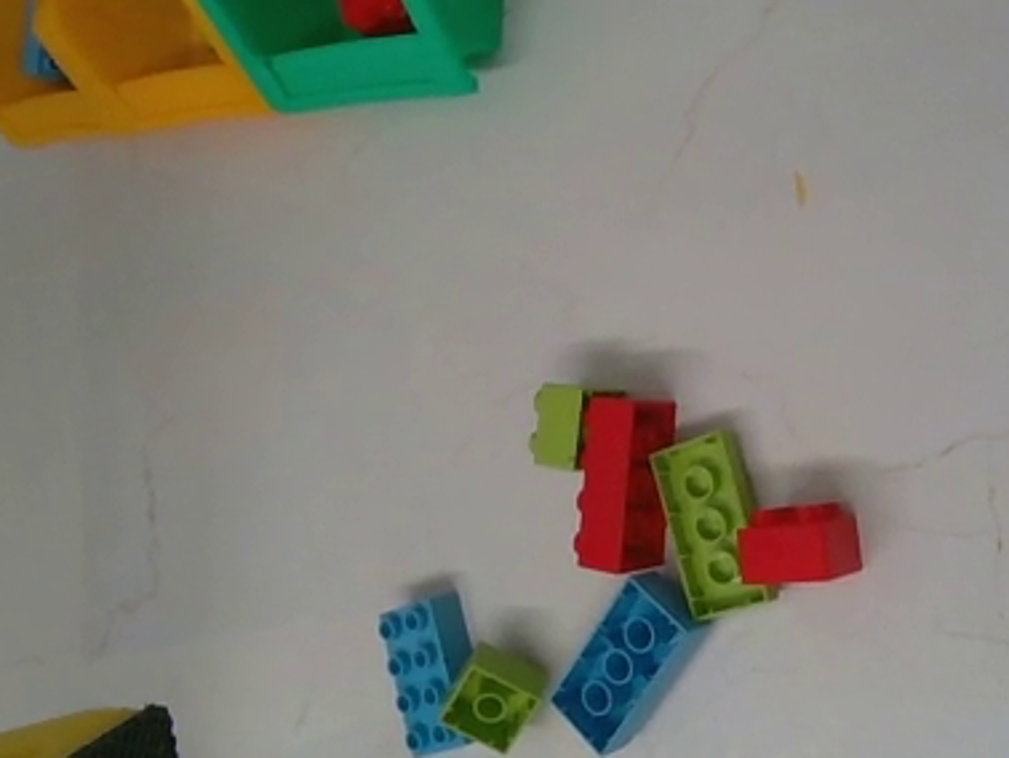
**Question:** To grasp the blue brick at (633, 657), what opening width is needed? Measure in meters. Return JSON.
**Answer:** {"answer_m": 0.037}

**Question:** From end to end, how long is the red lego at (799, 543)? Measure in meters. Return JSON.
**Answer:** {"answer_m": 0.040}

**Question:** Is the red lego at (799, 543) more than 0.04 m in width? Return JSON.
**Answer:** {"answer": false}

